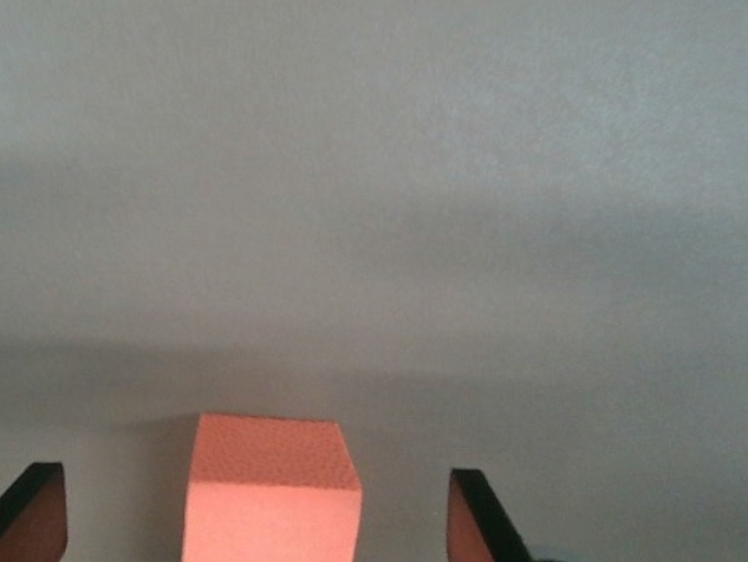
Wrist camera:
**Approach-axis distance from fingertips to the orange block at pixel (269, 552), please. (Unit: inches) Roughly is fine. Answer in a sentence.**
The orange block at pixel (269, 552) lies ahead of the gripper tips, along the gripper axis, by 2 inches.

